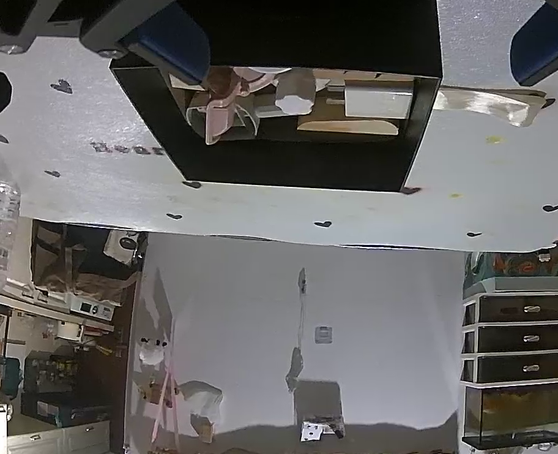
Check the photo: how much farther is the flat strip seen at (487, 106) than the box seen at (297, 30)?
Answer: Roughly 0.4 feet farther from the camera.
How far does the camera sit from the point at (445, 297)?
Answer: Somewhere near 4.9 feet.
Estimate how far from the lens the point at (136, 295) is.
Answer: Roughly 5.3 feet from the viewpoint.
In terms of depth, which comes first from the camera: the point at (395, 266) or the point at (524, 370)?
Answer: That's the point at (524, 370).
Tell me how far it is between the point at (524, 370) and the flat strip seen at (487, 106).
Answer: I get 3.7 feet.
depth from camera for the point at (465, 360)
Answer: 4.5 feet from the camera.
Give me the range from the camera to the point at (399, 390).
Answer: Looks like 4.7 feet.
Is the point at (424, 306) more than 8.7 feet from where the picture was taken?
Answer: No.
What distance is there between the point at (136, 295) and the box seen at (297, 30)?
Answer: ~5.0 feet
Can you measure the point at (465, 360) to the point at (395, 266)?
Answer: They're about 1.3 feet apart.
